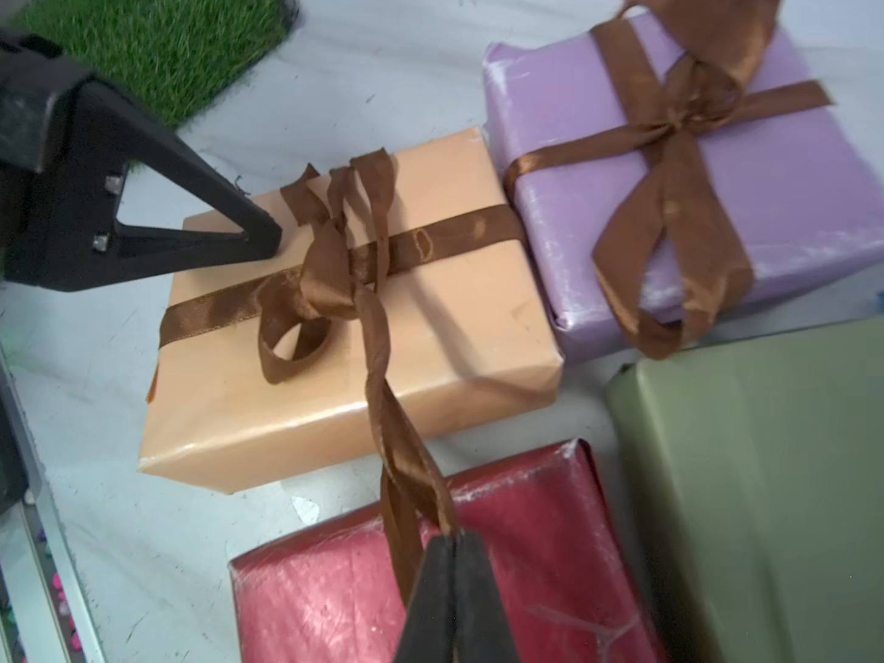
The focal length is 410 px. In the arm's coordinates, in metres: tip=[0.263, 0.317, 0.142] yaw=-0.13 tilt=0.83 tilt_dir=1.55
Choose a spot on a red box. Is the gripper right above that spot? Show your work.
Red box: at (537, 587)
Spot straight below the gripper: (469, 537)
Gap right in the picture ≈ 0.022 m
Gap up in the picture ≈ -0.013 m
Picture right, in the arm's axes = (cos(yaw), sin(yaw)) = (cos(-0.13), sin(-0.13)) = (0.992, -0.130)
Picture up, in the arm's axes = (-sin(yaw), cos(yaw)) = (0.130, 0.992)
Move = gap right · picture right + gap up · picture up = 0.022 · (0.992, -0.130) + (-0.013) · (0.130, 0.992) = (0.020, -0.016) m
Goal = tip + move = (0.263, 0.317) + (0.020, -0.016) = (0.283, 0.301) m
Distance to move = √(0.020² + (-0.016)²) = 0.026 m
Lined up (within 0.02 m)? 0.026 ≥ 0.02, so no
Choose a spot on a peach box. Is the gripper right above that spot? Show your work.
Peach box: at (461, 346)
Spot straight below the gripper: (469, 537)
Gap right in the picture ≈ -0.003 m
Gap up in the picture ≈ 0.063 m
Picture right, in the arm's axes = (cos(yaw), sin(yaw)) = (cos(-0.13), sin(-0.13)) = (0.992, -0.130)
Picture up, in the arm's axes = (-sin(yaw), cos(yaw)) = (0.130, 0.992)
Move = gap right · picture right + gap up · picture up = -0.003 · (0.992, -0.130) + 0.063 · (0.130, 0.992) = (0.005, 0.063) m
Goal = tip + move = (0.263, 0.317) + (0.005, 0.063) = (0.268, 0.380) m
Distance to move = √(0.005² + 0.063²) = 0.063 m
Lined up (within 0.02 m)? 0.063 ≥ 0.02, so no
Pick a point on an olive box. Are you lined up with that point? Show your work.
Olive box: at (821, 473)
Spot straight below the gripper: (469, 537)
Gap right in the picture ≈ 0.121 m
Gap up in the picture ≈ 0.020 m
Picture right, in the arm's axes = (cos(yaw), sin(yaw)) = (cos(-0.13), sin(-0.13)) = (0.992, -0.130)
Picture up, in the arm's axes = (-sin(yaw), cos(yaw)) = (0.130, 0.992)
Move = gap right · picture right + gap up · picture up = 0.121 · (0.992, -0.130) + 0.020 · (0.130, 0.992) = (0.123, 0.004) m
Goal = tip + move = (0.263, 0.317) + (0.123, 0.004) = (0.386, 0.321) m
Distance to move = √(0.123² + 0.004²) = 0.123 m
Lined up (within 0.02 m)? 0.123 ≥ 0.02, so no
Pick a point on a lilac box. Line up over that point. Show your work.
Lilac box: at (790, 176)
Spot straight below the gripper: (469, 537)
Gap right in the picture ≈ 0.127 m
Gap up in the picture ≈ 0.123 m
Picture right, in the arm's axes = (cos(yaw), sin(yaw)) = (cos(-0.13), sin(-0.13)) = (0.992, -0.130)
Picture up, in the arm's axes = (-sin(yaw), cos(yaw)) = (0.130, 0.992)
Move = gap right · picture right + gap up · picture up = 0.127 · (0.992, -0.130) + 0.123 · (0.130, 0.992) = (0.142, 0.106) m
Goal = tip + move = (0.263, 0.317) + (0.142, 0.106) = (0.405, 0.423) m
Distance to move = √(0.142² + 0.106²) = 0.177 m
Lined up to begin with (within 0.02 m)? 0.177 ≥ 0.02, so no
